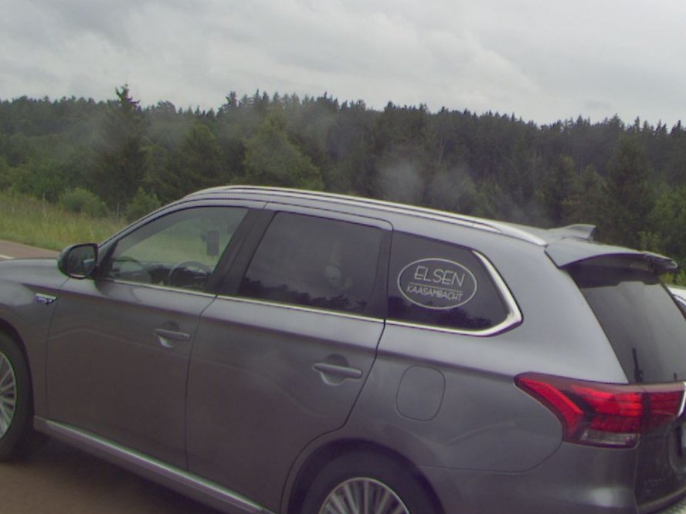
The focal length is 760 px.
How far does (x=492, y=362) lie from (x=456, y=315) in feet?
0.72

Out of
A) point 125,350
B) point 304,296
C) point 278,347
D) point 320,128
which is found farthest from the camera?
point 320,128

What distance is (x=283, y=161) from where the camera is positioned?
56.3m

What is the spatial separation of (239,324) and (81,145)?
3260 inches

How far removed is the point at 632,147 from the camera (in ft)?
165

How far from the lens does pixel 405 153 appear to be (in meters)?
61.8

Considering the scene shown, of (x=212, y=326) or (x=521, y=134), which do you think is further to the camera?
(x=521, y=134)

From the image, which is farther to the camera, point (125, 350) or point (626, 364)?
point (125, 350)

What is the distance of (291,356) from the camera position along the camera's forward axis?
10.4ft

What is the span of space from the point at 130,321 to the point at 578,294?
7.35 feet

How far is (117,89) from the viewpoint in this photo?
75991 millimetres

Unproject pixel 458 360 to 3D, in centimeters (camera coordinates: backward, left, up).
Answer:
(-272, -42, -36)

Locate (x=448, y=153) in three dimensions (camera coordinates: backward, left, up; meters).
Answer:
(-59.60, -8.34, 7.83)

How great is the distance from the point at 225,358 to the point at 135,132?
77993mm

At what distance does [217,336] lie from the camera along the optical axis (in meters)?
3.52

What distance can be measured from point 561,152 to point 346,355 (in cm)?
7263

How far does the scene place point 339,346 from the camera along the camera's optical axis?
3.03 m

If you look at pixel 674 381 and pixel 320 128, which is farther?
pixel 320 128

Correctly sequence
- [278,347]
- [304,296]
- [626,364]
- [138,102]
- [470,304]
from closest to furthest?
[626,364] < [470,304] < [278,347] < [304,296] < [138,102]

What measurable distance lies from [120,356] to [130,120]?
76346 millimetres

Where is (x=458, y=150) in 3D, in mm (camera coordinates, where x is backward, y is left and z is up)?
(-59435, -9125, 8066)

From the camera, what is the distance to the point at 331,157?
7201 centimetres

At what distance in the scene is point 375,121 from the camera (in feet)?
220
